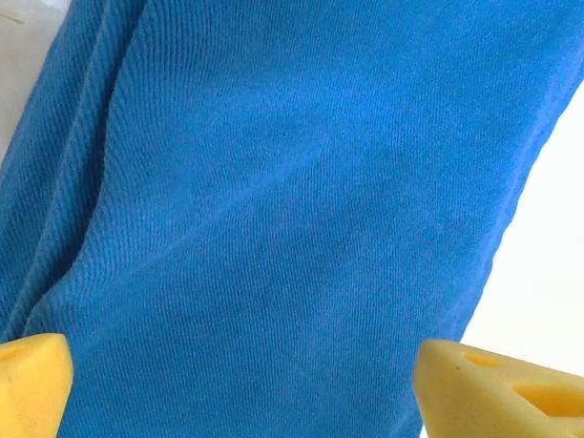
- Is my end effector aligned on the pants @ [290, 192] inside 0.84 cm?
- no
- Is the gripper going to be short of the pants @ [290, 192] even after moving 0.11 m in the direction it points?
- no
